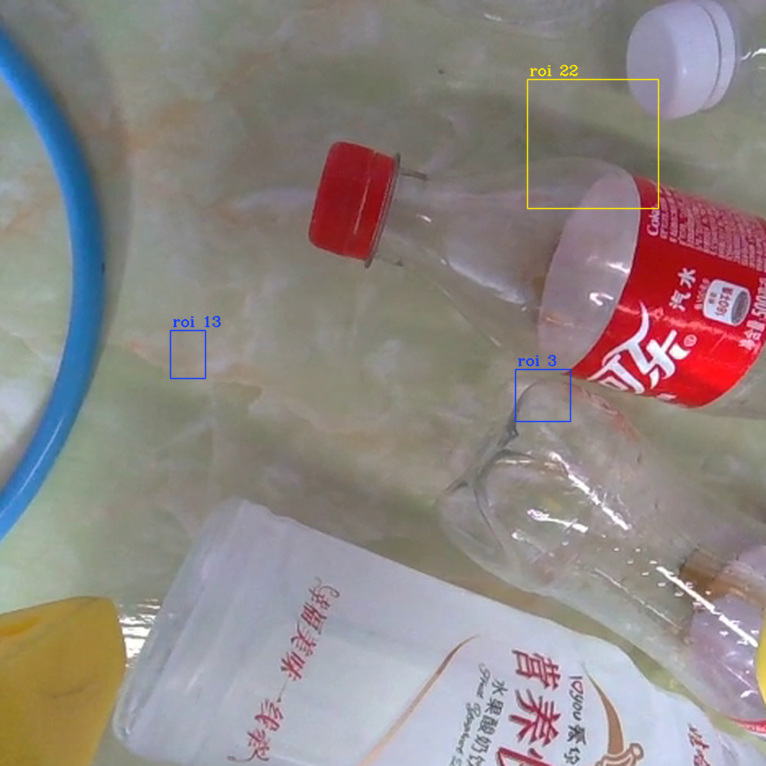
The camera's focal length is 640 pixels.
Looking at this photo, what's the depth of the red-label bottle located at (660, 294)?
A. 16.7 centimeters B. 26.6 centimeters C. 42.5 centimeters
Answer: A.
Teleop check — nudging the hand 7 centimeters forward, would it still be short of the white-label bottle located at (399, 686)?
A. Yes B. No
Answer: B.
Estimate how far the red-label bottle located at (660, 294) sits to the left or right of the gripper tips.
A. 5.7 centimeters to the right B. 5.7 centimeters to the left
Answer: A.
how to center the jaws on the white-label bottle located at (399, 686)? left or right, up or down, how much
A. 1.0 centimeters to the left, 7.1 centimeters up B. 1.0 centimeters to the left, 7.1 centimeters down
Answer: B.
